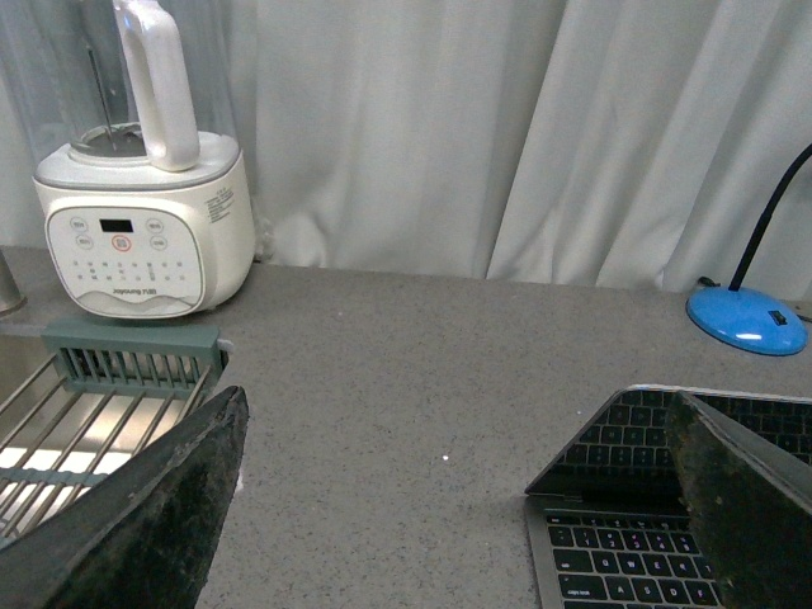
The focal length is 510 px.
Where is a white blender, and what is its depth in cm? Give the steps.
Location: (144, 204)
Edges: (37, 167), (232, 133)
Span in the image = √((232 - 37)² + (167 - 133)²) = 198 px
True span ≈ 20.8 cm
Distance from the camera = focal length · true span / span in the image = 510 · 20.8 / 198 = 53.6 cm
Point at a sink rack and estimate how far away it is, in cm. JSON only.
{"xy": [103, 406], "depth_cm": 56.8}
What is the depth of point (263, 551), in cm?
36.6
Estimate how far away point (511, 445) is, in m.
0.46
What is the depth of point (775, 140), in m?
0.59
